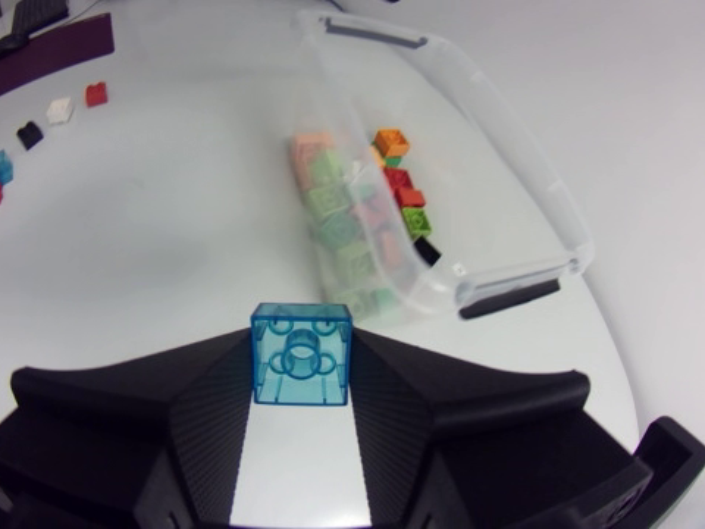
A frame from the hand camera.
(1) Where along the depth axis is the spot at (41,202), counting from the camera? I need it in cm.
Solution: 24.4 cm
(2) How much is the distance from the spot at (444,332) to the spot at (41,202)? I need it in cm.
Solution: 46.8 cm
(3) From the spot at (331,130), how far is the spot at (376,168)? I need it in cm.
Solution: 5.0 cm
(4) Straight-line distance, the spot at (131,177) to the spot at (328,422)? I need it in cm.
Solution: 32.1 cm
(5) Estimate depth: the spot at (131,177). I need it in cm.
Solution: 29.8 cm
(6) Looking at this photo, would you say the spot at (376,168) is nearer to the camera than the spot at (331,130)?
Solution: yes
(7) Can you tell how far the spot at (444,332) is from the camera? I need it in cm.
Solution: 34.1 cm
